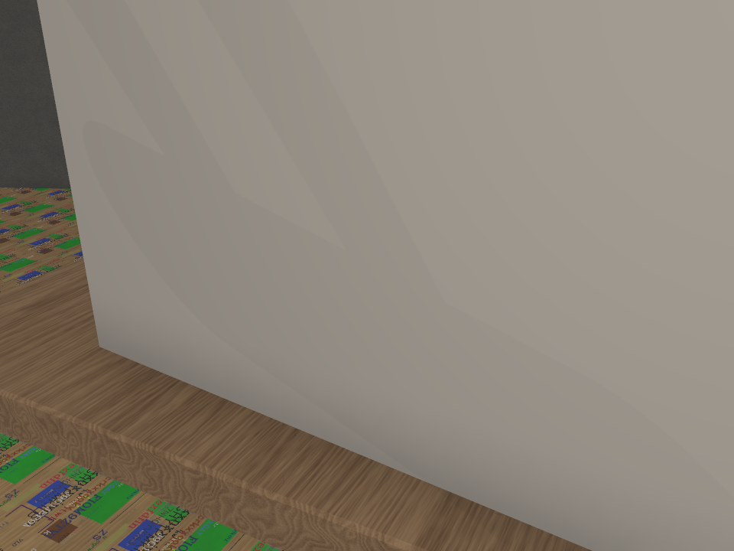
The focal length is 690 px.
1. I need to know which of point <287, 108> and point <687, 337> is farther from the camera. Answer in a sentence.
Point <287, 108> is deeper.
2. Going by depth from the camera, is point <19, 100> the nearer one relative to point <256, 293>?
no
3. Depth estimate for point <78, 504>, please. No need to be exact. Answer in a sentence.
That's 132 centimetres.
4. What's the distance to point <55, 325> from the camera position? No need to be exact. Tell me briefly.
42 centimetres from the camera.
5. Point <221, 182>: more than 23 centimetres from the lens or not?
yes
6. Measure point <78, 504> to point <287, 108>, straight line. No need to be exact. Tell me briefly.
About 128 centimetres, straight-line.
